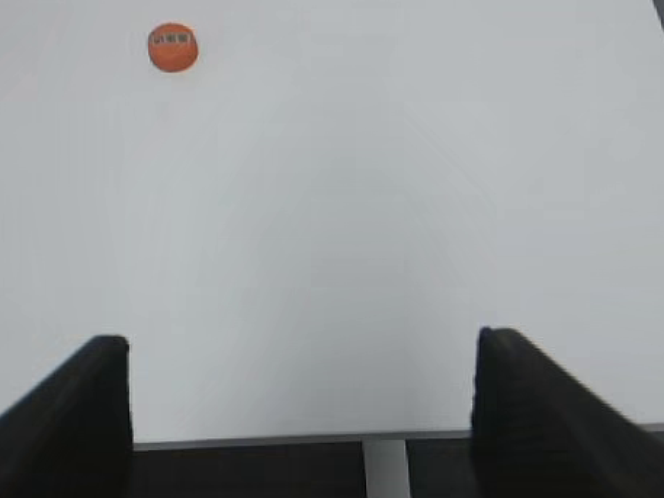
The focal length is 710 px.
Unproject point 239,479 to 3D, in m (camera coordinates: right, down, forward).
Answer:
(-0.131, 0.324, 1.006)

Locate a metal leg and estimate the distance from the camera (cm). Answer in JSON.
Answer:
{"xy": [387, 495], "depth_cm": 98.3}

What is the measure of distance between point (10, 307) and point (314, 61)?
0.23 meters

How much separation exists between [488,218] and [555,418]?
1.055ft

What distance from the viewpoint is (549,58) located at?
18.00 inches

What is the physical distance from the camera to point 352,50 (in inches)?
17.79

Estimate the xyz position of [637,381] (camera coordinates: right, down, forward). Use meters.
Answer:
(0.154, 0.067, 0.367)

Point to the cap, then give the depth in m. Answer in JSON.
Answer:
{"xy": [173, 45], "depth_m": 0.432}

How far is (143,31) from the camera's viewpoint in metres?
0.45

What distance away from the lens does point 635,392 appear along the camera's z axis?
0.36m

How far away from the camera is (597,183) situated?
418 millimetres

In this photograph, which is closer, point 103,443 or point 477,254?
point 103,443

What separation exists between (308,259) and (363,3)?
0.624 ft

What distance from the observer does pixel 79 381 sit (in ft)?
0.32

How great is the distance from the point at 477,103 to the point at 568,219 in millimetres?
91

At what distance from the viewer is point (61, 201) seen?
0.39 m

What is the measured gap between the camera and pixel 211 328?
365mm

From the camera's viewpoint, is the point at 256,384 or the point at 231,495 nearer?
the point at 256,384

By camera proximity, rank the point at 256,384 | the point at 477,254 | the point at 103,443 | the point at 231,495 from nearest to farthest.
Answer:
the point at 103,443 < the point at 256,384 < the point at 477,254 < the point at 231,495
